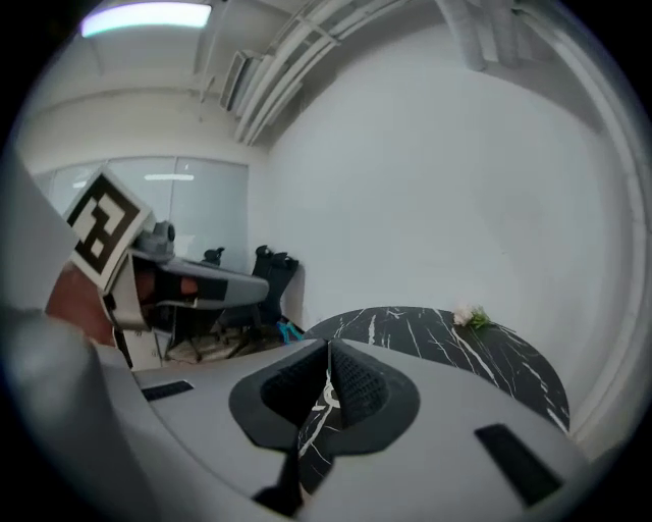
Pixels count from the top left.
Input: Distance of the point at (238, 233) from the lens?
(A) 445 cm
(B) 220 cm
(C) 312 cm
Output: (B) 220 cm
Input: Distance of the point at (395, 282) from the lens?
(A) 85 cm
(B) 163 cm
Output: (A) 85 cm
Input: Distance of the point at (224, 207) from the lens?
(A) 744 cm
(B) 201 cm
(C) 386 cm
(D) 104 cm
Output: (B) 201 cm
